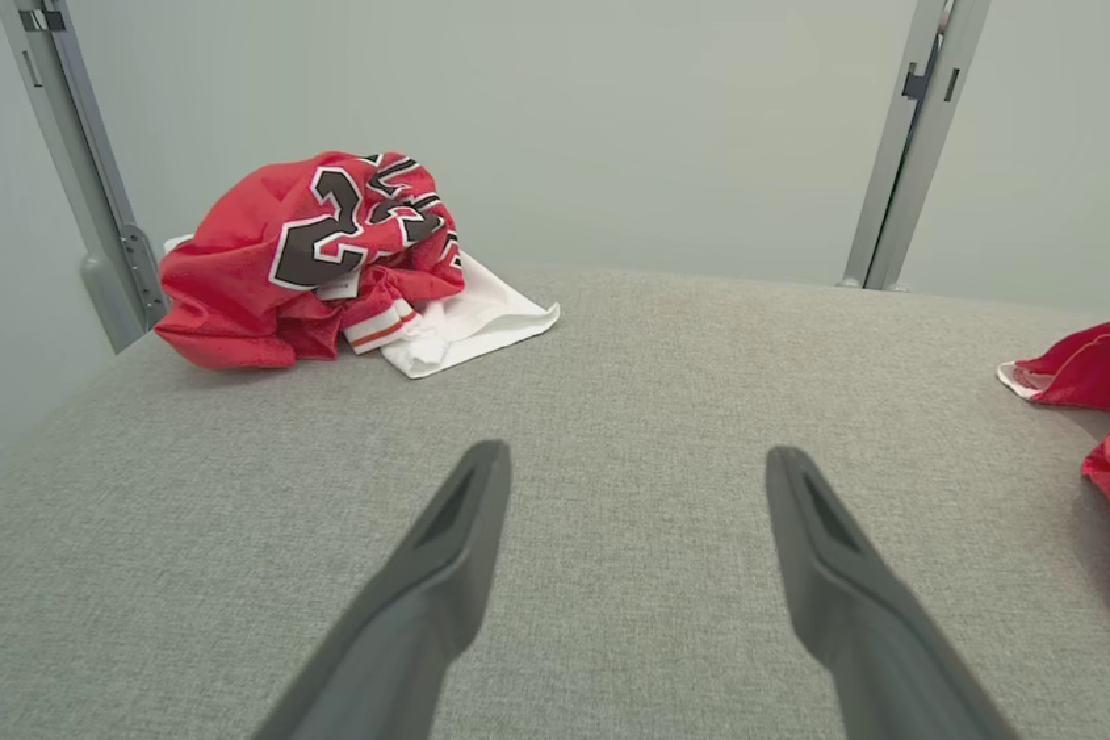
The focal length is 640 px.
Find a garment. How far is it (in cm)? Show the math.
Pixel: (323, 250)
Edge pixels: (164, 291), (453, 229)
Size in pixels = √((453 − 164)² + (291 − 229)²) = 296 px
True size ≈ 15.6 cm
Distance = focal length × true size / size in pixels = 640 × 15.6 / 296 = 33.7 cm
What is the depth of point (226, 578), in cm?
24.6
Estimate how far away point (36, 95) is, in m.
0.638
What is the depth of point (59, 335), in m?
0.699
